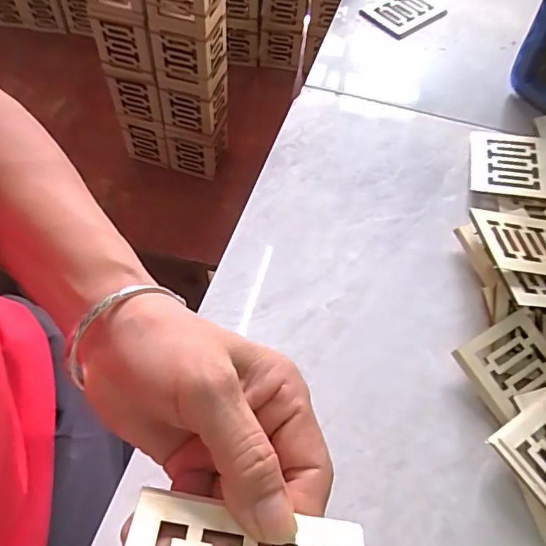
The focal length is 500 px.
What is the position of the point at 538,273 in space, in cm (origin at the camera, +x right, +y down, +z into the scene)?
(18.9, 0.0, 36.1)

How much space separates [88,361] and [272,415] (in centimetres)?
8.3

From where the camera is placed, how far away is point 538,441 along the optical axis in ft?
1.046

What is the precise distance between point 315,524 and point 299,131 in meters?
0.370

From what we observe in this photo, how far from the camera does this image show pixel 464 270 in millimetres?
400

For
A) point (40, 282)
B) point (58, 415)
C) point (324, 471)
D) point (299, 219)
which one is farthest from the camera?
point (299, 219)

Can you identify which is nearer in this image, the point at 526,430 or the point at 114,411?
the point at 114,411

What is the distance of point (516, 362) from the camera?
0.348 metres

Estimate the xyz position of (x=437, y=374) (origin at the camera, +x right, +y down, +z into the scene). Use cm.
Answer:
(11.5, 7.1, 35.5)

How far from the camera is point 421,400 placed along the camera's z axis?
345mm

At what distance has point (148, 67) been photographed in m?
0.596

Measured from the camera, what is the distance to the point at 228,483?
176 millimetres

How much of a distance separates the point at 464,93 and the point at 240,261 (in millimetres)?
299

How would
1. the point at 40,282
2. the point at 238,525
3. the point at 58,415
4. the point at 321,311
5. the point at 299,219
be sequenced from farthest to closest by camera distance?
the point at 299,219 > the point at 321,311 > the point at 58,415 > the point at 40,282 > the point at 238,525

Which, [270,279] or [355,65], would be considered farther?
[355,65]

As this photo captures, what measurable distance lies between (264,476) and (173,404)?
0.134 ft

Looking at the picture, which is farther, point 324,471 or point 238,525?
point 324,471

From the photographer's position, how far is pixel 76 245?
23.7 centimetres

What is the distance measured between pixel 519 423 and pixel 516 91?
0.334m

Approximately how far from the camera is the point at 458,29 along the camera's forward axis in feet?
1.828

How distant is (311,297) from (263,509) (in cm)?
21.8

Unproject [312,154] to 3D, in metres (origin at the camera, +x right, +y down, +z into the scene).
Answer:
(0.036, -0.110, 0.461)

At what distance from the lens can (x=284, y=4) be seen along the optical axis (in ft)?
2.486
